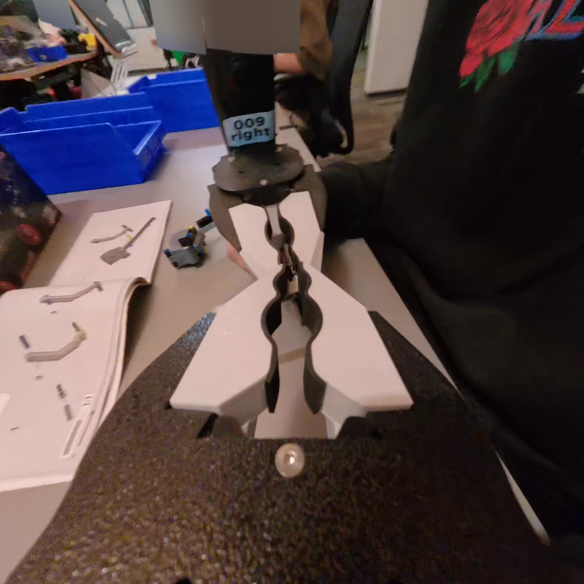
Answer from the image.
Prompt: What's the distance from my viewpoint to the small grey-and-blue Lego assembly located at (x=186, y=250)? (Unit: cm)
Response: 28.4 cm

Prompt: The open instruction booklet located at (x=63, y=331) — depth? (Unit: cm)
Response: 23.1 cm

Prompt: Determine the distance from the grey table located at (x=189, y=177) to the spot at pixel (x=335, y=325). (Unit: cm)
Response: 49.7 cm

